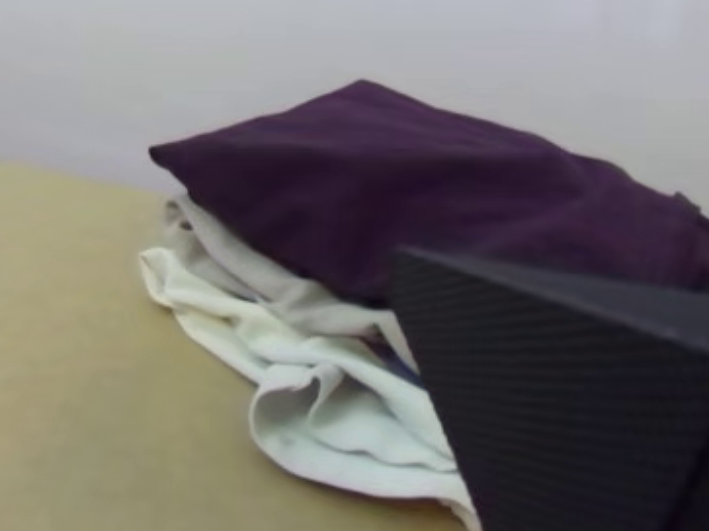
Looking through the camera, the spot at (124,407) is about 30.1 cm away.
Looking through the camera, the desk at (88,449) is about 26.7 cm away.
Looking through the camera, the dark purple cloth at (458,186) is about 33.1 cm away.
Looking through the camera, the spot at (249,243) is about 35.5 cm away.
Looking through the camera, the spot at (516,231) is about 29.1 cm away.
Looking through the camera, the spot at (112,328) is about 35.4 cm away.
